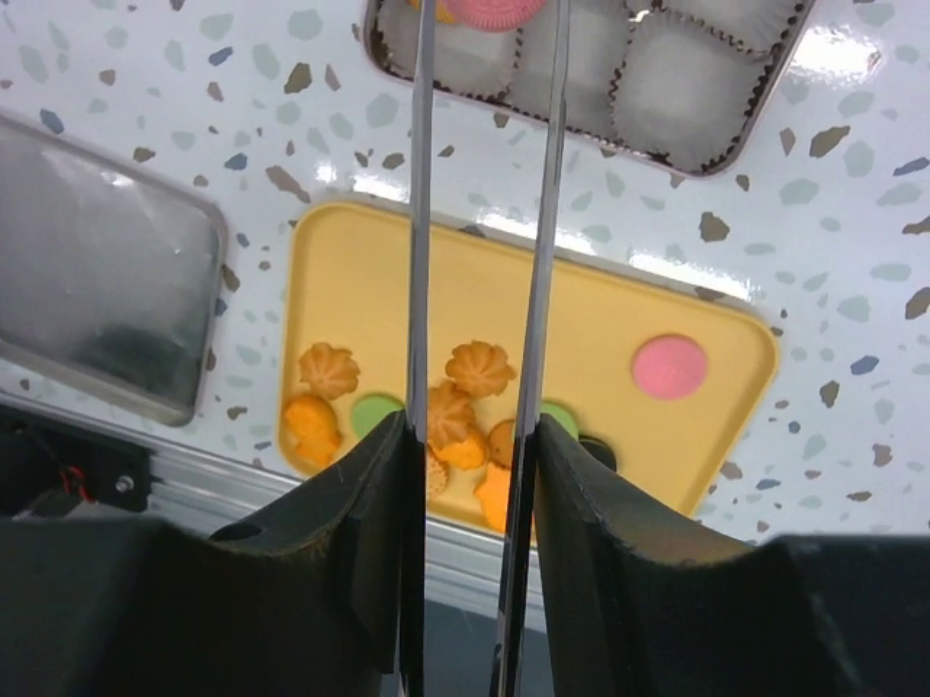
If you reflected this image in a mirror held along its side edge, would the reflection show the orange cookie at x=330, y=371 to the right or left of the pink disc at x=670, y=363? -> right
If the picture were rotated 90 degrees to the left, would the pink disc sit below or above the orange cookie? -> above
